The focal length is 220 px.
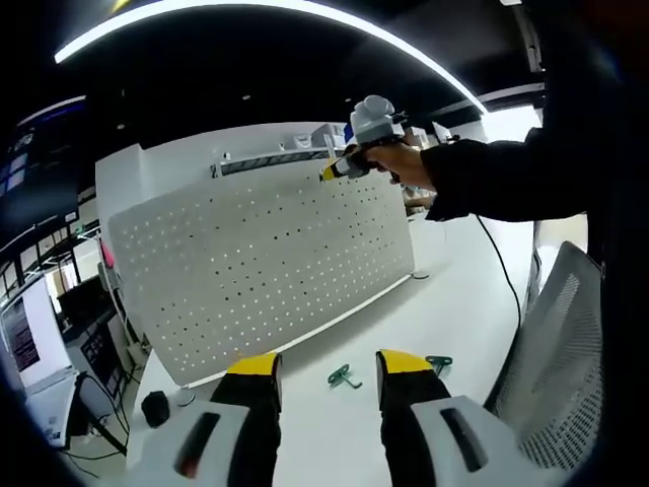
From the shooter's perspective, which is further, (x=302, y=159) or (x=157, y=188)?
(x=302, y=159)

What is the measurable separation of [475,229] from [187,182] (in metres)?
2.98

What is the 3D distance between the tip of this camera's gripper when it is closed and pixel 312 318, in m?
0.35

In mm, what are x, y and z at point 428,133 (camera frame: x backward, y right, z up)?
(-4565, 2665, 3125)

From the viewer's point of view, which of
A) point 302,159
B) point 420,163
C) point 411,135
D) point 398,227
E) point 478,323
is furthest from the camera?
point 411,135

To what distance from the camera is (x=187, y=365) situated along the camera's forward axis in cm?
31.4

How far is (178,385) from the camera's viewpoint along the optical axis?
0.985 ft

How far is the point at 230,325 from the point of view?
0.36 m

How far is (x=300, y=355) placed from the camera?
393 millimetres

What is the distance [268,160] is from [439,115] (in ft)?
14.14

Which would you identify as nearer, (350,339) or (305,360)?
(305,360)

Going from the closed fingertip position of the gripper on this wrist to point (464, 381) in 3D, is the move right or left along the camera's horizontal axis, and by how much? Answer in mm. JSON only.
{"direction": "right", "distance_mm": 195}

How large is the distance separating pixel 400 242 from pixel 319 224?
0.27 meters

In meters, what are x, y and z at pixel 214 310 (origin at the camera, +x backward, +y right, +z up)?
(-0.348, -0.208, -0.108)

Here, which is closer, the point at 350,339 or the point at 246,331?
the point at 246,331

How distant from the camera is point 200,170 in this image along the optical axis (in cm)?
231.3

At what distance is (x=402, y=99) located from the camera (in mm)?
3163

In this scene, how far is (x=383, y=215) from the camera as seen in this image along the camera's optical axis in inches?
21.95

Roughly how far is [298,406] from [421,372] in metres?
0.27

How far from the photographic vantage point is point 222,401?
0.06 meters

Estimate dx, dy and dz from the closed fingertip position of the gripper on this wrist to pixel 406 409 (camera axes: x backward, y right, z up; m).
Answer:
(0.068, 0.030, -0.005)

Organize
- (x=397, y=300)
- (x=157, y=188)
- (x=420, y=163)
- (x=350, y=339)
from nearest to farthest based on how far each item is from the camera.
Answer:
(x=420, y=163) → (x=350, y=339) → (x=397, y=300) → (x=157, y=188)

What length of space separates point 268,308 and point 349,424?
0.871 feet

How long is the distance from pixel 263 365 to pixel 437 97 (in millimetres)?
5043

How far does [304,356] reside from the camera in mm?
387

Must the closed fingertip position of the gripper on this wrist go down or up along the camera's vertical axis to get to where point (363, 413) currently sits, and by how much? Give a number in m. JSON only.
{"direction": "down", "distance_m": 0.165}

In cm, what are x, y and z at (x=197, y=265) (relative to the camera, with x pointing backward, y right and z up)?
(-33.0, -22.9, -2.3)
